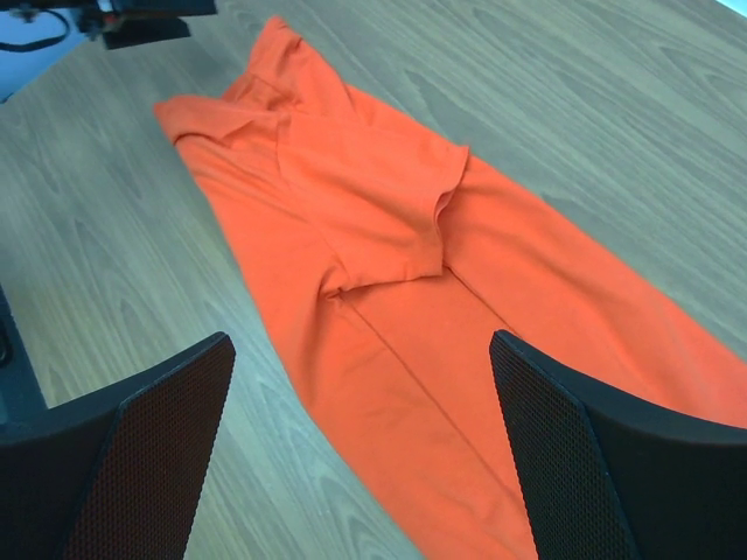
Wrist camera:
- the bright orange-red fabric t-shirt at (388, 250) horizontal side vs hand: Right
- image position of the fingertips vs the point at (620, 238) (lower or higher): Lower
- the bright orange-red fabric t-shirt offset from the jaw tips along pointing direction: 187 mm
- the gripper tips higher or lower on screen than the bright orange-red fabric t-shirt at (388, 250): Lower
